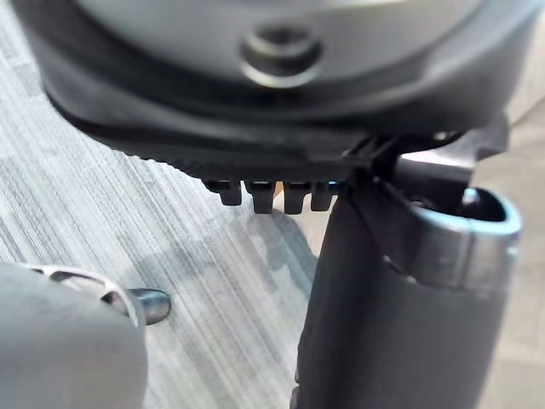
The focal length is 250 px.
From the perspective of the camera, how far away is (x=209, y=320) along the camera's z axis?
58.1 centimetres

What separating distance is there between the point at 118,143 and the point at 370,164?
0.202ft

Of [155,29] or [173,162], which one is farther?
[173,162]

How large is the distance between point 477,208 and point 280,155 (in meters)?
0.045

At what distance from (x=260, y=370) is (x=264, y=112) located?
2.206ft

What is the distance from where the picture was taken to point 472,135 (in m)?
0.054

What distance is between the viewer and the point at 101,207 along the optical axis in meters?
0.556

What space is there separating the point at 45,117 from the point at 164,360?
0.588 meters

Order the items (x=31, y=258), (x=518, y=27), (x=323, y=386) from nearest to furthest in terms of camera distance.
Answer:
(x=518, y=27), (x=323, y=386), (x=31, y=258)

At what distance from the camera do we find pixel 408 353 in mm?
52

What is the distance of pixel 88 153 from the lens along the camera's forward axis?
56.1 cm

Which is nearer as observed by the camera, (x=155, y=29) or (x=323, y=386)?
(x=155, y=29)

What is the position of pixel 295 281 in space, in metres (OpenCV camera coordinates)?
(0.033, 0.160, 0.644)

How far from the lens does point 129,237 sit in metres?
0.561

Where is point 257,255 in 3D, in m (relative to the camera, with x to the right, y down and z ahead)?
(-0.063, 0.090, 0.624)

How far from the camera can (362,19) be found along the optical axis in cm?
4.2

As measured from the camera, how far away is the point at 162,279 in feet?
1.855

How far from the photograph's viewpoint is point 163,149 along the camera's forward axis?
0.201 ft

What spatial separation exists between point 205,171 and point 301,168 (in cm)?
3.2

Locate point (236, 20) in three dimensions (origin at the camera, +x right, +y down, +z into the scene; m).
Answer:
(-0.008, -0.032, 0.041)

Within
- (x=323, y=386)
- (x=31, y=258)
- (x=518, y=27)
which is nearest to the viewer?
(x=518, y=27)

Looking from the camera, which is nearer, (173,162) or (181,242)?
(173,162)

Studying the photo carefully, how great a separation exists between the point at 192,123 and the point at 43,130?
0.721 metres
